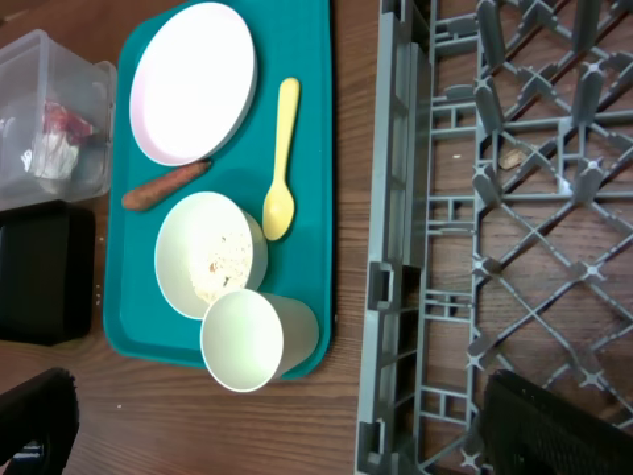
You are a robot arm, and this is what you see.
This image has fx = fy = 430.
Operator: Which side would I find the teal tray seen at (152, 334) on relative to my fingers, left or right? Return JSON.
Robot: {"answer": "left"}
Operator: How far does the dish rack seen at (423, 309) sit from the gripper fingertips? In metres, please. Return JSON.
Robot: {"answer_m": 0.249}
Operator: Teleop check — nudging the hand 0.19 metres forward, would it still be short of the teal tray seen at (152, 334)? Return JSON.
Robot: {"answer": true}
